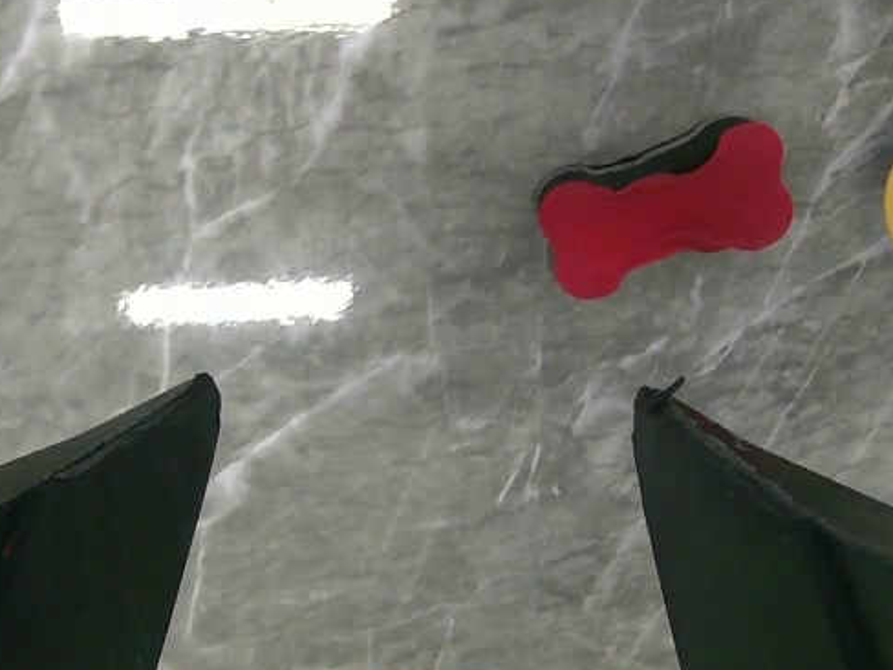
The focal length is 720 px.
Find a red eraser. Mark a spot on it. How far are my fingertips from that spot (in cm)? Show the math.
Where the fingertips would meet: pixel (424, 401), depth ~ 14.9 cm
Red eraser: pixel (731, 205), depth ~ 20.8 cm
Forward = object depth - fingertip depth = 20.8 - 14.9 = 5.9 cm
Right of the fingertips ~ 8.7 cm
Down from the fingertips ~ -5.0 cm
Total distance = sqrt(forward**2 + right**2 + down**2) = sqrt(5.9**2 + 8.7**2 + (-5.0)**2) = 11.6 cm
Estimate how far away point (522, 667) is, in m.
0.30
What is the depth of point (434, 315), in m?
0.24
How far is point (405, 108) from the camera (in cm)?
21.7
